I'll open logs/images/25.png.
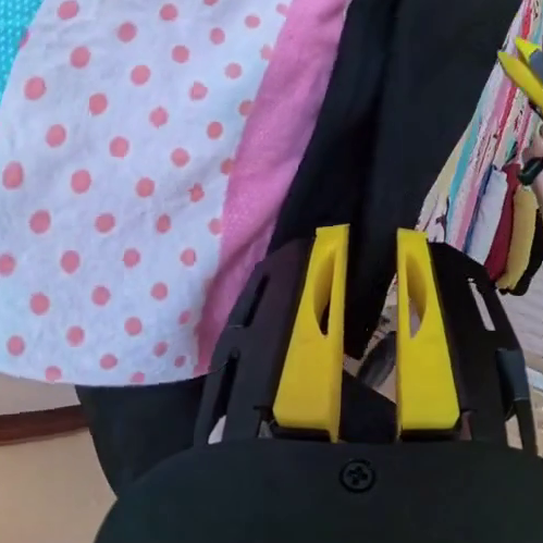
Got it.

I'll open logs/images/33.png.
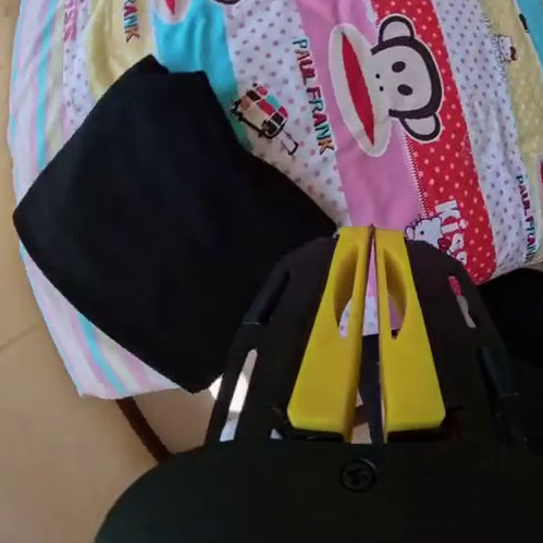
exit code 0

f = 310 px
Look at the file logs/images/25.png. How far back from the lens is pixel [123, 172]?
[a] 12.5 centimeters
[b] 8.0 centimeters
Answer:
[a] 12.5 centimeters
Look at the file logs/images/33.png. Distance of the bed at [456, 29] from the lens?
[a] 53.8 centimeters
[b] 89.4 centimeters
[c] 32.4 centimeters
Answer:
[c] 32.4 centimeters
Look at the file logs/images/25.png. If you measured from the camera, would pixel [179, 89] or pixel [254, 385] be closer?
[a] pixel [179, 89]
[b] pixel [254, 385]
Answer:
[b] pixel [254, 385]
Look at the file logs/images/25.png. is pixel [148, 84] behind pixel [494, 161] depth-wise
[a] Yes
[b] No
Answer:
[b] No
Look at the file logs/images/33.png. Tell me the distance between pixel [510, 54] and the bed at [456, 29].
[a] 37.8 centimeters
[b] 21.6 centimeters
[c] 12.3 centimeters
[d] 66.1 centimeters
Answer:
[c] 12.3 centimeters
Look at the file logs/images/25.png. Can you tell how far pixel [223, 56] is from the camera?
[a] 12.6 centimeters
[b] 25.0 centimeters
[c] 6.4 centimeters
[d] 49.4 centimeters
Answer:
[a] 12.6 centimeters
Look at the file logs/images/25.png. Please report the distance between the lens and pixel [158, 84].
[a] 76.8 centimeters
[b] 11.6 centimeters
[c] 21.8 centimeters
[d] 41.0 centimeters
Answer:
[b] 11.6 centimeters
